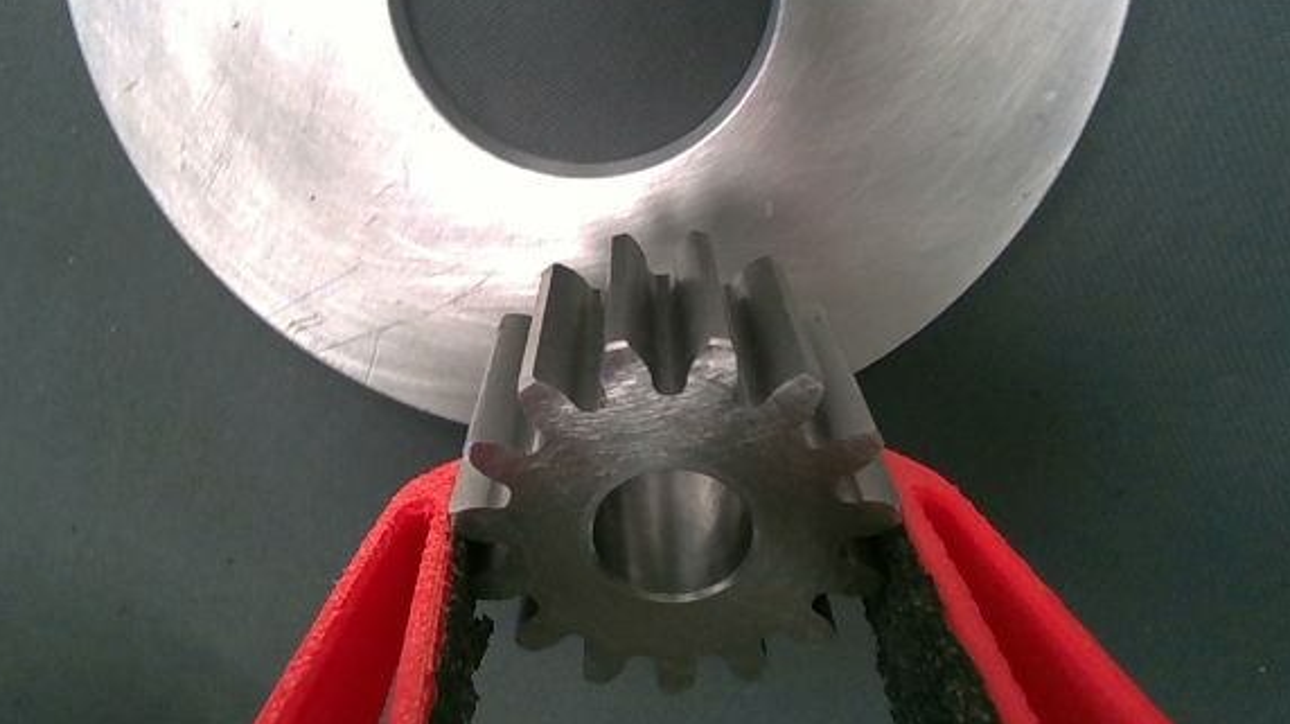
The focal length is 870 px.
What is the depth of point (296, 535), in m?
0.156
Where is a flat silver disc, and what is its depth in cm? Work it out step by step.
Pixel: (939, 55)
Opposite edges: (91, 69), (1106, 69)
Span in the image = 1106 - 91 = 1015 px
Physical span: about 13.3 cm
Distance = focal length * physical span / span in the image = 870 * 13.3 / 1015 = 11.4 cm
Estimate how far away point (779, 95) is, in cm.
11.4
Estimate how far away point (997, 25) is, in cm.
10.8
